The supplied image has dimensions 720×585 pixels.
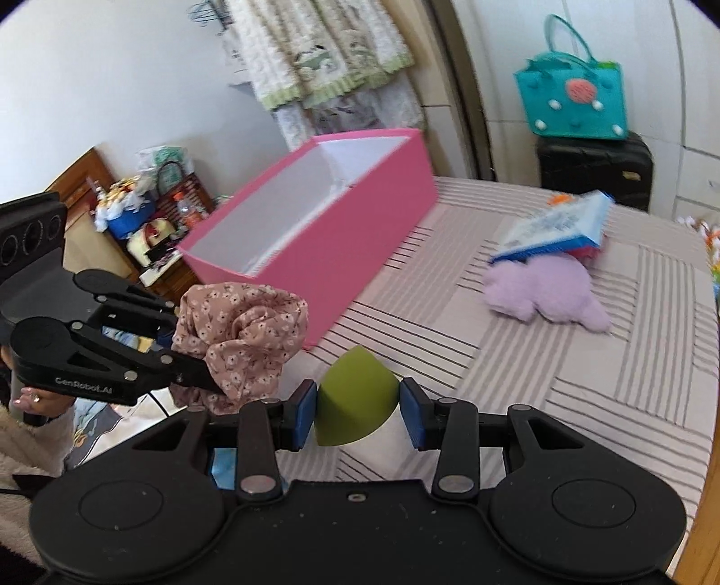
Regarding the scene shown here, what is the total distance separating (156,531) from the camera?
3.8 cm

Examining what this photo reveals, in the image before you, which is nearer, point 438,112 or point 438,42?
point 438,42

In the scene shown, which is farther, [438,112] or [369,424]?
[438,112]

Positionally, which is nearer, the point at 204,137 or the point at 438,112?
the point at 438,112

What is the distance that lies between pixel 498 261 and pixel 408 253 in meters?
0.112

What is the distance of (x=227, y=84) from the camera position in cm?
118.6

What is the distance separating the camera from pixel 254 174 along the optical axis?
1472mm

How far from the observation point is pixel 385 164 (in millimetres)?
337

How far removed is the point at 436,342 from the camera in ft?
0.954

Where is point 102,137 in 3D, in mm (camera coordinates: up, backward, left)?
(703, -916, 1015)

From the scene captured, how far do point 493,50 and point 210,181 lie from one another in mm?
1261

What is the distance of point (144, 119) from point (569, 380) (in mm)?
1565

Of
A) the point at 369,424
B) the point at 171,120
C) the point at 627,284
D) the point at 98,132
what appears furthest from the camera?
the point at 171,120

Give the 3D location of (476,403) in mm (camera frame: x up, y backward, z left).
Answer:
(-69, -240, -92)

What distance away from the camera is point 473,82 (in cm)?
89.5

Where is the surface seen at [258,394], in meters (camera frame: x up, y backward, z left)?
(-0.046, -0.179, 0.055)

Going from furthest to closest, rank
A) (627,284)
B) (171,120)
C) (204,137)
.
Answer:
(204,137) → (171,120) → (627,284)

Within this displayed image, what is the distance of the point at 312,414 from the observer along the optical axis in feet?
0.431

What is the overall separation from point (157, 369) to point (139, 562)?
0.489 ft

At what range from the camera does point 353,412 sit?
0.138 metres

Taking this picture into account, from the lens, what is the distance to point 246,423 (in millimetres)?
86

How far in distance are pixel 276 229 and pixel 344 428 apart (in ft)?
1.348

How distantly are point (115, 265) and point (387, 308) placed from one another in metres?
1.195
